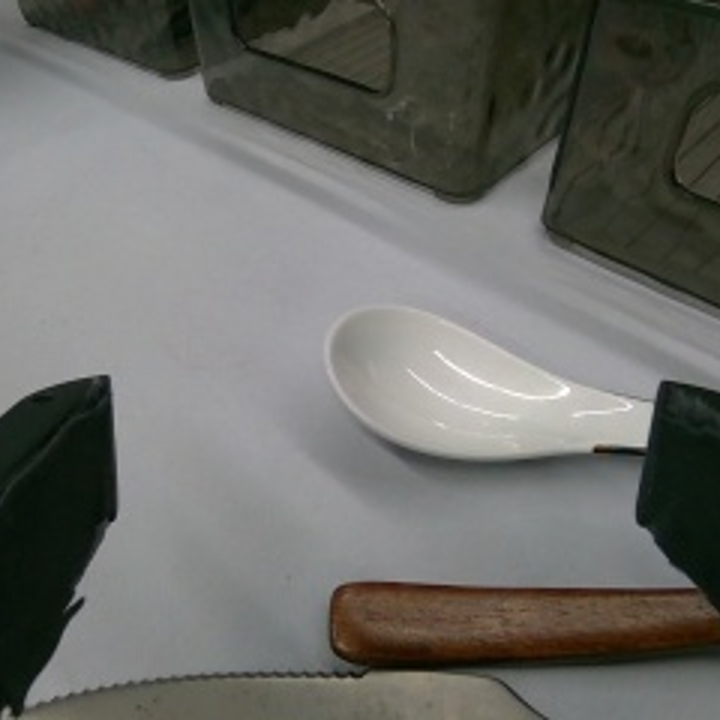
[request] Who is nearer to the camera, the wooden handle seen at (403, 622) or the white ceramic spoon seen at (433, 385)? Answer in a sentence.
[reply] From the camera's viewpoint, the closer of the wooden handle seen at (403, 622) and the white ceramic spoon seen at (433, 385) is the wooden handle.
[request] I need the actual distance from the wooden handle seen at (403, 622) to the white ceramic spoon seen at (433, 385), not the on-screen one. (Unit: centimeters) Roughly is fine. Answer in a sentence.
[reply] The white ceramic spoon seen at (433, 385) lies at a distance from the wooden handle seen at (403, 622) of about 6 cm.
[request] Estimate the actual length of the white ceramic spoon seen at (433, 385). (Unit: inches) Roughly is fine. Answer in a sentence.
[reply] The object referred to as the white ceramic spoon seen at (433, 385) is roughly 3 in long.
